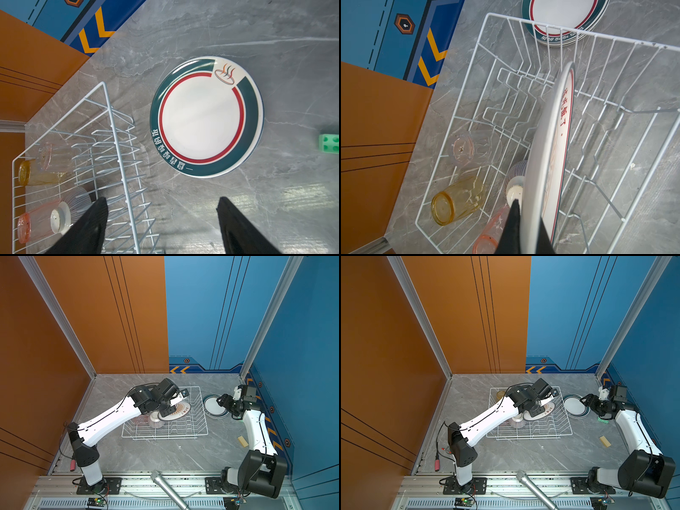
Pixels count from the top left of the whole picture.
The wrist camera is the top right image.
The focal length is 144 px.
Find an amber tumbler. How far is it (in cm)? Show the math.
Position in the image: (457, 200)
Edges: (448, 186), (467, 215)
Size in pixels = √((467 − 448)² + (215 − 186)²) = 35 px
Real size ≈ 7.4 cm
Depth = focal length × real size ÷ size in pixels = 144 × 7.4 ÷ 35 = 30.4 cm
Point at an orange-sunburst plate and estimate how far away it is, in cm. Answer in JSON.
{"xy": [546, 155], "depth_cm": 7.7}
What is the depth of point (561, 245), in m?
0.314
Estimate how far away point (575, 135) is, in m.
0.313
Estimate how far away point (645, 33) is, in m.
0.274
